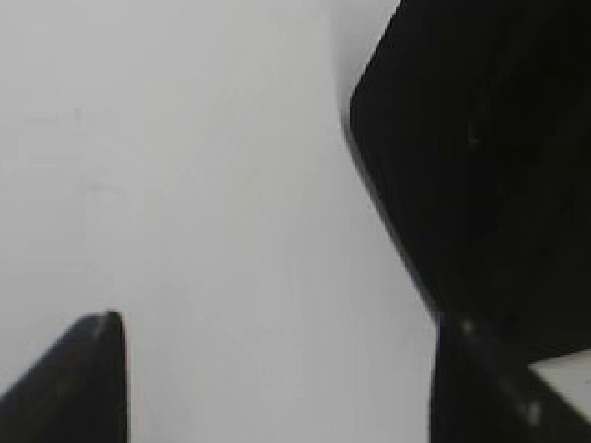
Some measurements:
Input: distance gripper fingertips→the bag at pixel [555, 131] (inches)? Round it. Leave out the unit.
Output: 10
